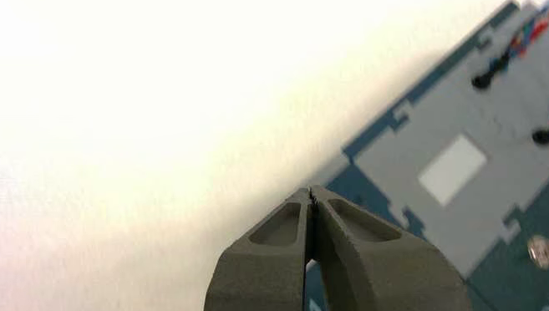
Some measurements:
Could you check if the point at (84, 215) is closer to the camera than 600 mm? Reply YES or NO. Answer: YES.
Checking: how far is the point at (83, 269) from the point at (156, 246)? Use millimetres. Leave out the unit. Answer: 60
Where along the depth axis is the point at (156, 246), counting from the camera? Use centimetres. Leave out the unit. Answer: 30.5
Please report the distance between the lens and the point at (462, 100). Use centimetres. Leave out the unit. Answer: 25.7
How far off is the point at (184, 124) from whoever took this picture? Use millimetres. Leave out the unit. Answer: 336
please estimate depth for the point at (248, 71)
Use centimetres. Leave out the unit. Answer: 35.4
